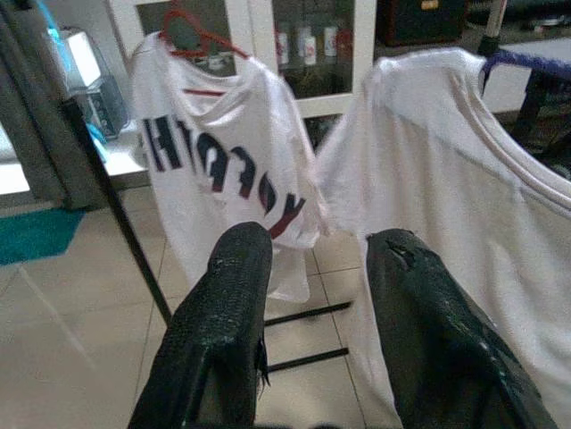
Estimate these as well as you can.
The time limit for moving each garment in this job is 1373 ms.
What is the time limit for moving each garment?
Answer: 1373 ms
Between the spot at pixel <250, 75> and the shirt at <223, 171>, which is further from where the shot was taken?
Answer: The shirt at <223, 171>
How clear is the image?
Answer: It is somewhat blurry and grainy, with fairly dim indoor light and a bright glow at the left.
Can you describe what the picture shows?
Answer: Two black gripper fingers point toward two white shirts hanging on a rack in a room with a tiled floor and a glass-fronted cabinet behind.
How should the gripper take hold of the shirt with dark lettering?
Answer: Pinch the fabric gently near the shoulder and lift it together with its hanger so it doesn't snag or stretch.
